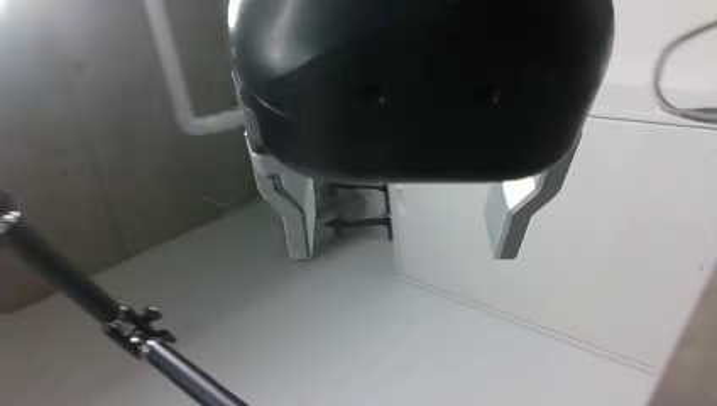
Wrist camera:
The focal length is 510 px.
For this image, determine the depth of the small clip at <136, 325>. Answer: Around 0.663 m.
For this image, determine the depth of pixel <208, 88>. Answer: Around 2.410 m.
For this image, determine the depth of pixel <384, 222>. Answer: Around 2.194 m.
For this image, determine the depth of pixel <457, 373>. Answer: Around 1.522 m.
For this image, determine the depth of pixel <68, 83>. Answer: Around 2.048 m.
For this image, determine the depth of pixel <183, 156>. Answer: Around 2.492 m.
